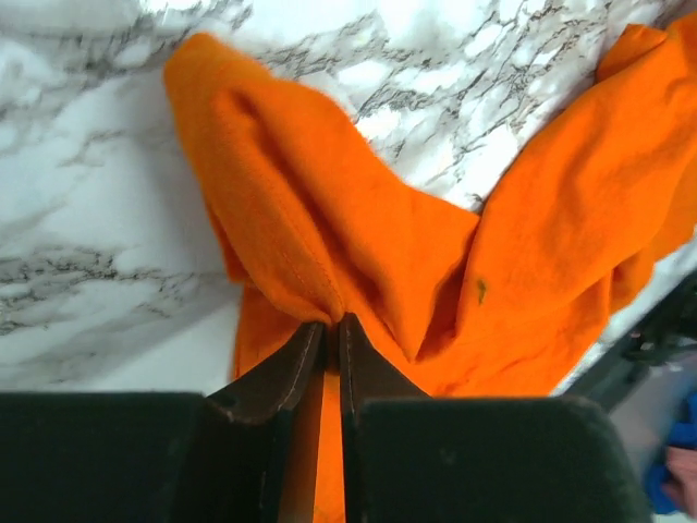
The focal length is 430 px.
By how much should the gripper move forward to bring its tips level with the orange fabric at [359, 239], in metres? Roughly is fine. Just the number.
0.02
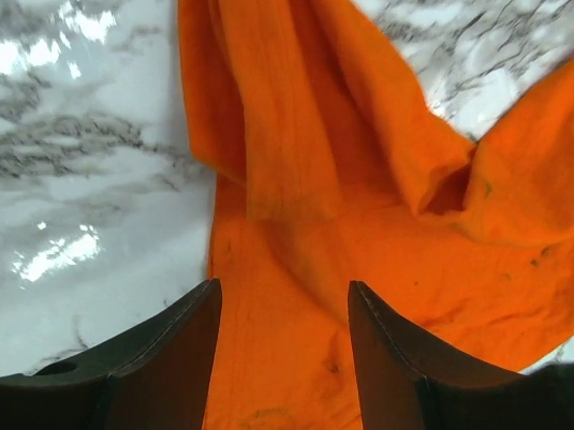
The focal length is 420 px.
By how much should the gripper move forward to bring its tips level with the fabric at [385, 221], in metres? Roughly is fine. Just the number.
0.07
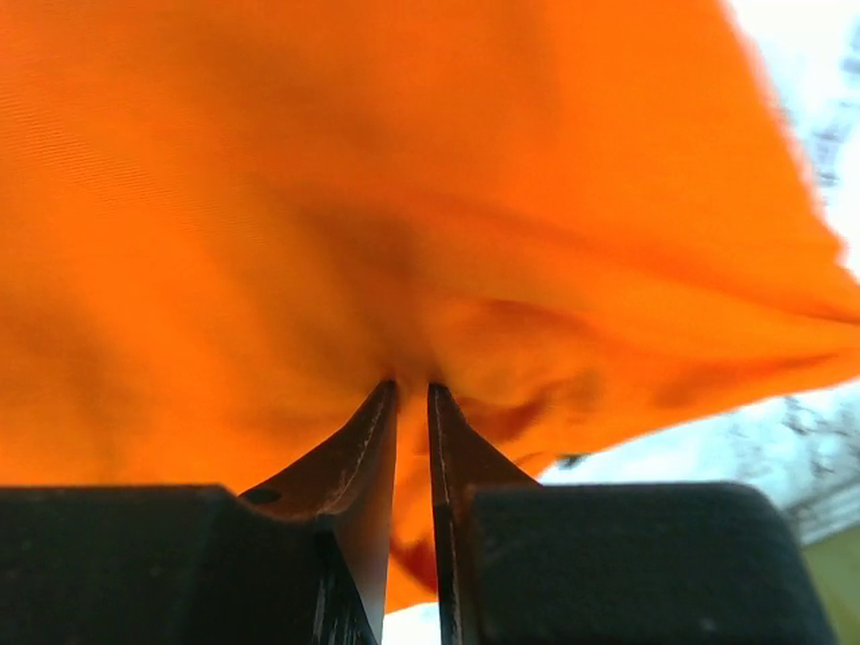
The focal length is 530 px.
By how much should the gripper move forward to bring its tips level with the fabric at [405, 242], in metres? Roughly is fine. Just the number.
0.01
